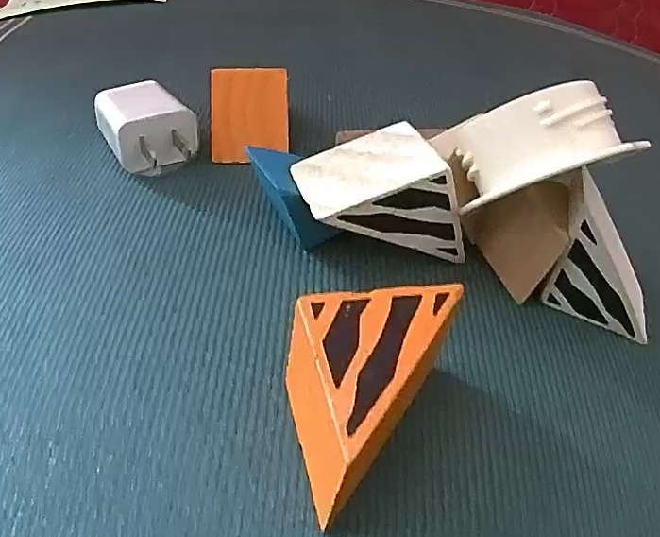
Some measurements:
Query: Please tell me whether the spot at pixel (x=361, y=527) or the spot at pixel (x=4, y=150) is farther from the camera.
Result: the spot at pixel (x=4, y=150)
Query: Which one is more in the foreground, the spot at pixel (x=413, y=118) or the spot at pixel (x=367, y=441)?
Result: the spot at pixel (x=367, y=441)
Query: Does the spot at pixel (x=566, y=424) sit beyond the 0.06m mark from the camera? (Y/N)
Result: Y
